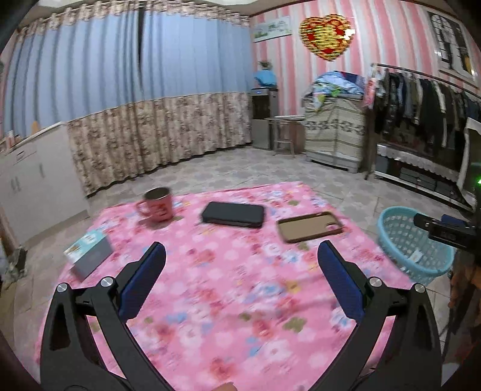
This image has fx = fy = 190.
Nudging the small box at (x=89, y=251) so it sits further from the image's vertical centre line means moving it which way, left or right?
left
Before grasping, the arm should get the small box at (x=89, y=251) into the image centre. Should the camera yaw left or right?
left
